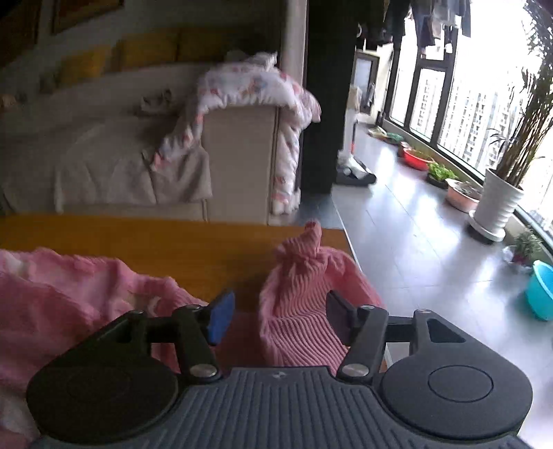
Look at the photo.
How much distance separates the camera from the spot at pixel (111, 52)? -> The camera is 42.2 inches from the spot at pixel (111, 52).
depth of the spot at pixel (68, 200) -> It's 30.5 inches away.
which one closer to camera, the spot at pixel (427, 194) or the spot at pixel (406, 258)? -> The spot at pixel (406, 258) is closer to the camera.
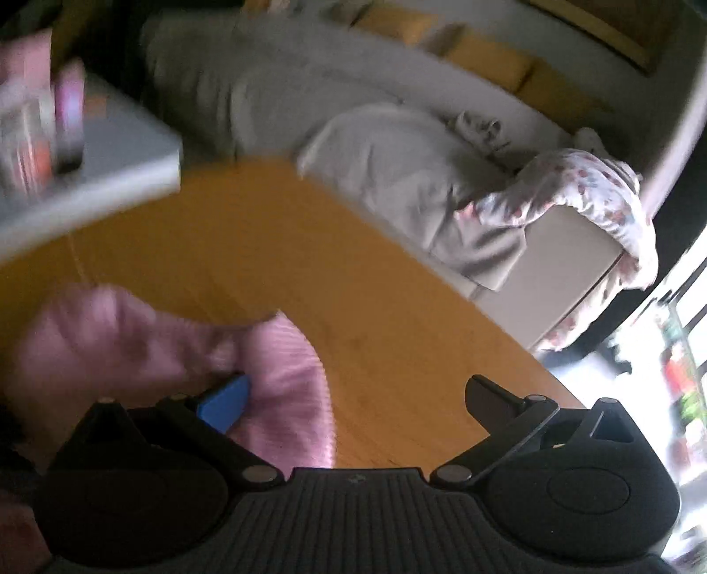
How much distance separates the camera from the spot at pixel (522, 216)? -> The camera is 25.7 inches from the spot at pixel (522, 216).
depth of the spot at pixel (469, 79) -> It's 44.1 inches away.
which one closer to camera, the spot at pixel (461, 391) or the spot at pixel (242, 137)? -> The spot at pixel (461, 391) is closer to the camera.
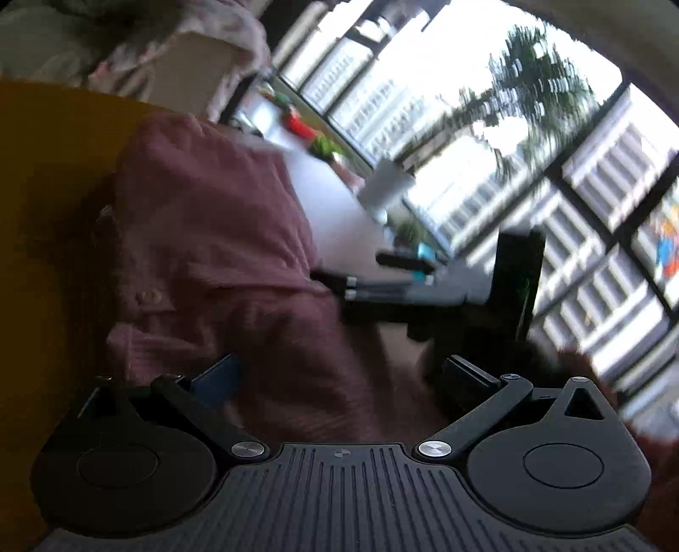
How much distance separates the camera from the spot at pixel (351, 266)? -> The camera is 13.9 inches from the spot at pixel (351, 266).
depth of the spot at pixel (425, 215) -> It's 88.5 inches away.
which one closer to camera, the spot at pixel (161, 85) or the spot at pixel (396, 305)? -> The spot at pixel (396, 305) is closer to the camera.
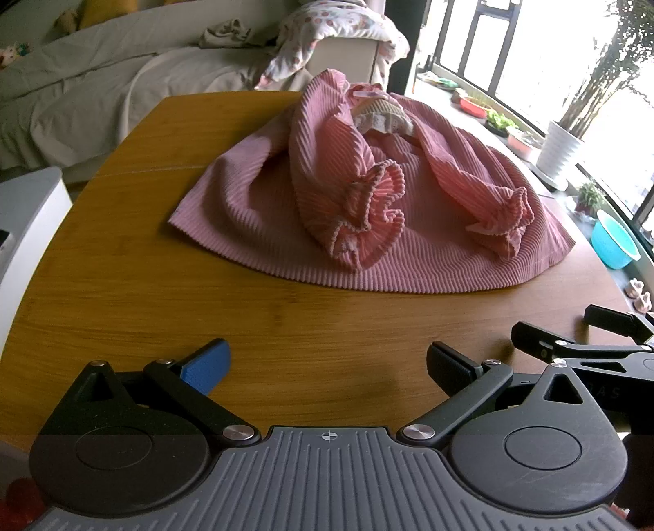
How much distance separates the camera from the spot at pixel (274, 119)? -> The camera is 12.2 inches from the spot at pixel (274, 119).
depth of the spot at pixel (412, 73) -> It's 61.6 inches away.
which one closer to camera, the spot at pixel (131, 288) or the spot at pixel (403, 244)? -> The spot at pixel (131, 288) is closer to the camera.
